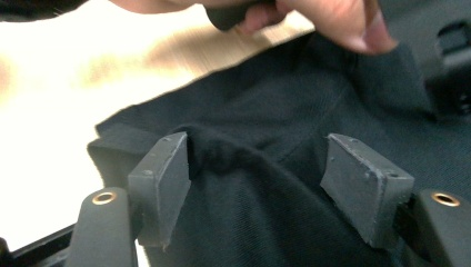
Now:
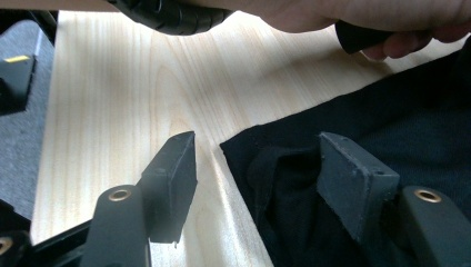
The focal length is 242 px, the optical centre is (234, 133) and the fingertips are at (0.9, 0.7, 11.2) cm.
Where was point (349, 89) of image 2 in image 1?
[228, 64]
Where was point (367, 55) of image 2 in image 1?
[243, 30]
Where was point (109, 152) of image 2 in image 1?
out of view
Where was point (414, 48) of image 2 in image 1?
[267, 19]
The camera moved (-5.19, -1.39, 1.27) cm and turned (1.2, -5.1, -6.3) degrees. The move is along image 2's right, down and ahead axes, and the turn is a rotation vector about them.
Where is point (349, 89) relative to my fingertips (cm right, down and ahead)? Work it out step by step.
Same point in image 1: (228, 64)
Lens distortion: small
With the camera's turn undone = (228, 64) rotated by (-1.2, 5.1, 6.3) degrees = (257, 70)
Parallax in x = 257 - 349 = -92 px
Pixels from centre = 257 - 234 = 23 px
Depth = (focal length · move right - pixels from centre · move ahead) / parallax = (242 · (-5.19) - 23 · 1.27) / (-92) = (-1255.98 - 29.21) / (-92) = -1285.19 / (-92) = 14.0 cm
Right of the camera = (x - centre x) · depth / focal length = (349 - 234) · 14.0 / 242 = 6.7 cm
Down from the camera = (y - centre y) · depth / focal length = (89 - 133) · 14.0 / 242 = -2.5 cm
From the fingertips = (right, down, depth) - fingertips = (6.7, -2.5, 14.0) - (0.9, 0.7, 11.2) = (5.8, -3.2, 2.8) cm
Between the fingers? no
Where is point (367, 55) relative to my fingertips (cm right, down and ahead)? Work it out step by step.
Same point in image 1: (243, 30)
Lens distortion: small
With the camera's turn undone = (243, 30) rotated by (-1.2, 5.1, 6.3) degrees = (276, 38)
Parallax in x = 276 - 367 = -91 px
Pixels from centre = 276 - 234 = 42 px
Depth = (focal length · move right - pixels from centre · move ahead) / parallax = (242 · (-5.19) - 42 · 1.27) / (-91) = (-1255.98 - 53.34) / (-91) = -1309.32 / (-91) = 14.4 cm
Right of the camera = (x - centre x) · depth / focal length = (367 - 234) · 14.4 / 242 = 7.9 cm
Down from the camera = (y - centre y) · depth / focal length = (55 - 133) · 14.4 / 242 = -4.6 cm
From the fingertips = (right, down, depth) - fingertips = (7.9, -4.6, 14.4) - (0.9, 0.7, 11.2) = (7.0, -5.3, 3.2) cm
Between the fingers? no
